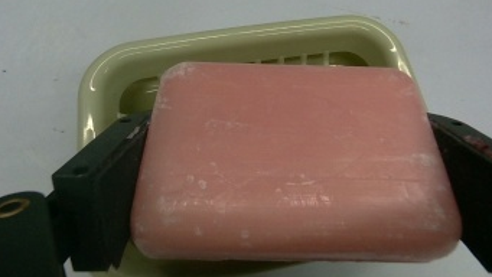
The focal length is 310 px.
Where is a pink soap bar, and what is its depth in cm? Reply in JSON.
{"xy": [293, 170], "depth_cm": 7.1}
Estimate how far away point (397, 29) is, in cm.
16.4
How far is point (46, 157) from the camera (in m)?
0.13
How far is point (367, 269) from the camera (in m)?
0.12
